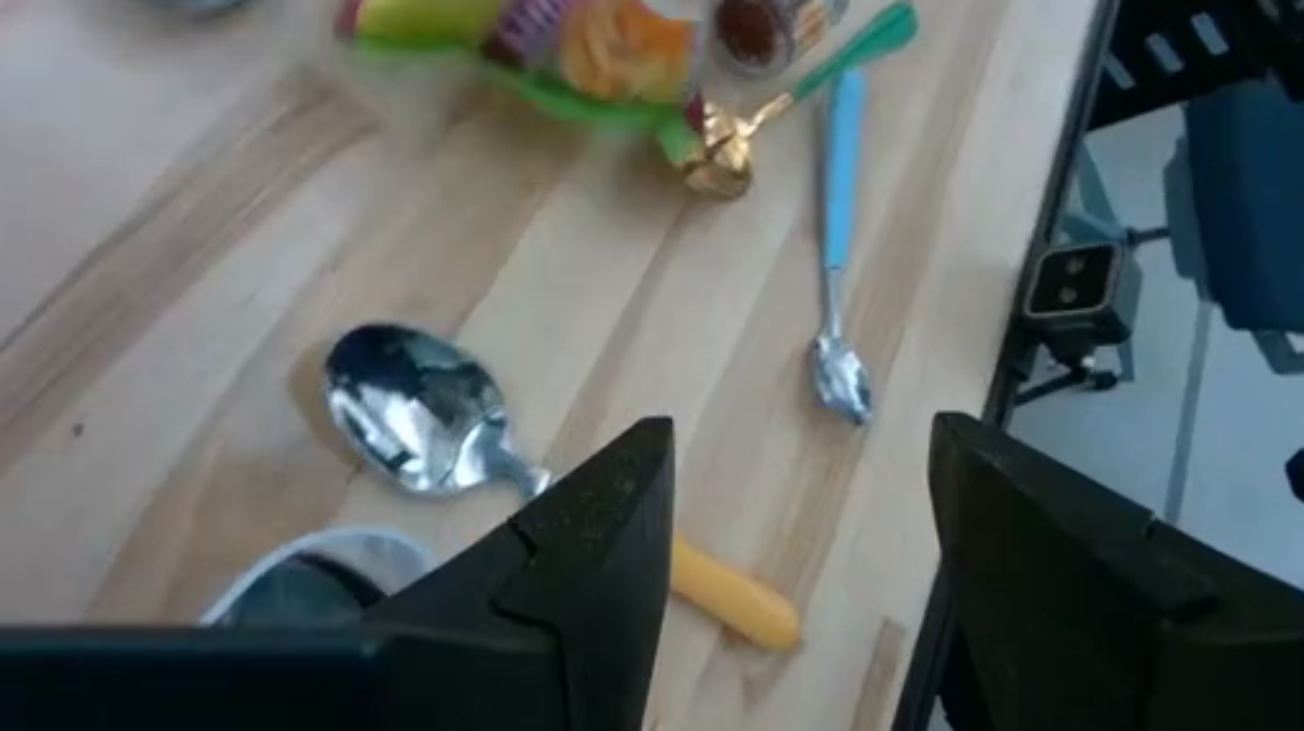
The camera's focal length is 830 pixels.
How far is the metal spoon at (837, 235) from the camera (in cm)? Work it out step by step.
Physical span ≈ 14.1 cm
Edges: (834, 86), (842, 414)
Span in pixels = √((842 - 834)² + (414 - 86)²) = 328 px
Depth = focal length · physical span / span in pixels = 830 · 14.1 / 328 = 35.7 cm
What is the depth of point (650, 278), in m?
0.30
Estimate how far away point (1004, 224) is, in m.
0.44
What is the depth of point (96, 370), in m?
0.20
